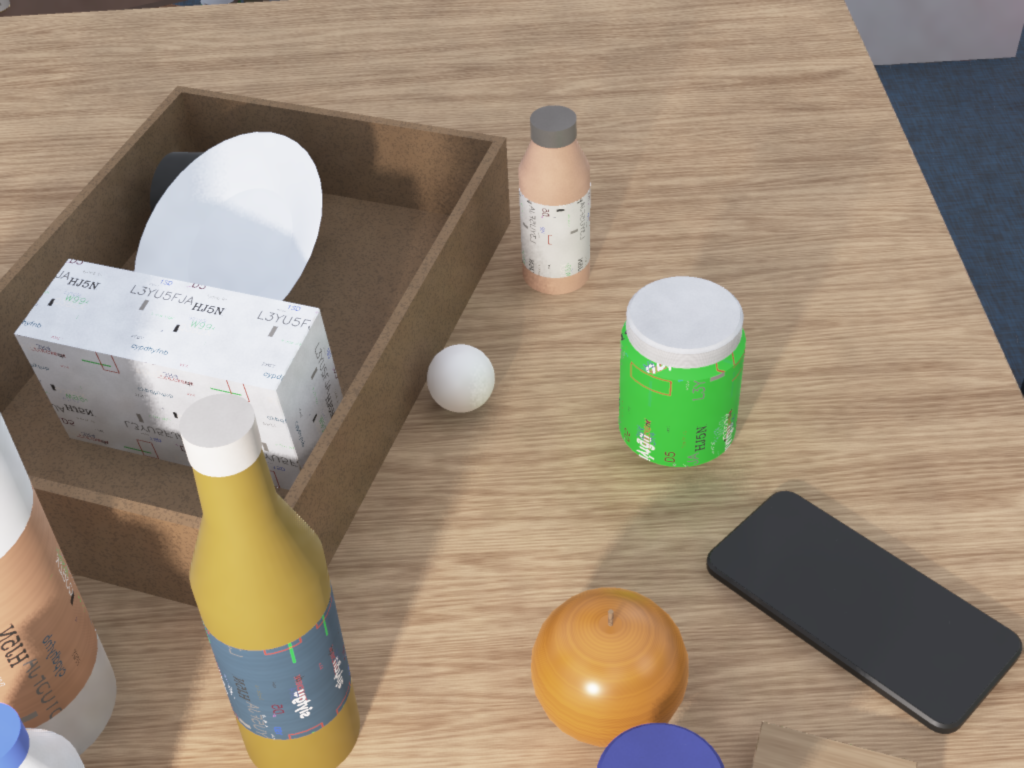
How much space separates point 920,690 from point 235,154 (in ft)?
1.795

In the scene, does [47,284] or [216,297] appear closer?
[216,297]

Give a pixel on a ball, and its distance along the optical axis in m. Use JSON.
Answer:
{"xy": [460, 378], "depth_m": 0.825}

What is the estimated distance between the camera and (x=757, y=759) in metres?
0.653

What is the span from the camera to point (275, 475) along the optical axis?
80.1cm

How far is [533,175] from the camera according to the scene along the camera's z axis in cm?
87.2

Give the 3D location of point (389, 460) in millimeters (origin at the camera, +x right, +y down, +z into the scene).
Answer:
(-76, 47, 828)

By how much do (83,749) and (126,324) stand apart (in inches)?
9.30

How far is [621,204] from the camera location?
100.3 centimetres

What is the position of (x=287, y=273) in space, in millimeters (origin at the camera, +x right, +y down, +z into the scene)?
(-141, -69, 842)

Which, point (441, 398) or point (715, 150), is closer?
point (441, 398)

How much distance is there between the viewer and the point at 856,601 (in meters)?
0.730

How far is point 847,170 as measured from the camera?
3.356 feet

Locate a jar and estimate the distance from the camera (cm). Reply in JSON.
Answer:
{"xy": [681, 371], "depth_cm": 75.6}

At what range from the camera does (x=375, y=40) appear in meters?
1.186

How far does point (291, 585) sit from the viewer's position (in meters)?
0.579

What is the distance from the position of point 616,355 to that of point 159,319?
29.6 cm

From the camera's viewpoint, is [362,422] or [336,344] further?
[336,344]

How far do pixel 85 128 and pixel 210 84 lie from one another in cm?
11.2
